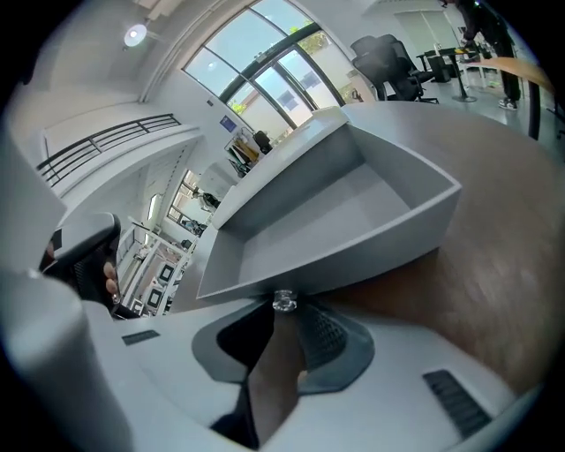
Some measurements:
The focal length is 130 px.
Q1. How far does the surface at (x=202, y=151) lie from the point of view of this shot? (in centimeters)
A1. approx. 343.2 centimeters

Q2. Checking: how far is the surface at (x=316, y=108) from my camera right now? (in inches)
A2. approx. 122.7 inches

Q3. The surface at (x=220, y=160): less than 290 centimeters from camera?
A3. nope

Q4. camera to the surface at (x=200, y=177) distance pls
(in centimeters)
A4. approx. 356.0 centimeters

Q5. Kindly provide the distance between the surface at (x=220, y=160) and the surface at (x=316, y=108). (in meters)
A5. approx. 3.351 meters

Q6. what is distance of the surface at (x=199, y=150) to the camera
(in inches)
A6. approx. 133.8 inches

